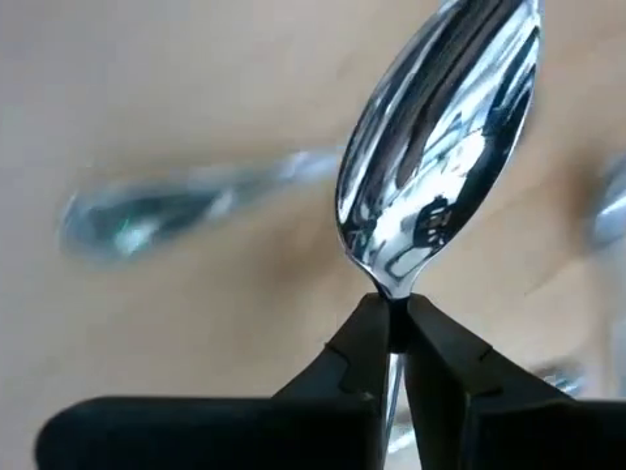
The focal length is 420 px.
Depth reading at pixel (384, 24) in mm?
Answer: 148 millimetres
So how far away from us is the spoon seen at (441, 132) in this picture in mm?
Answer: 94 millimetres
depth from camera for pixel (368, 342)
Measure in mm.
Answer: 75 millimetres
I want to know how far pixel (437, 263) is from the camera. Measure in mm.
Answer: 171 millimetres
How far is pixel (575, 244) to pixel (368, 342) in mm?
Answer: 175 millimetres
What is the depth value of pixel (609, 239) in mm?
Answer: 210 millimetres
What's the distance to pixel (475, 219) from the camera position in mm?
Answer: 175 millimetres
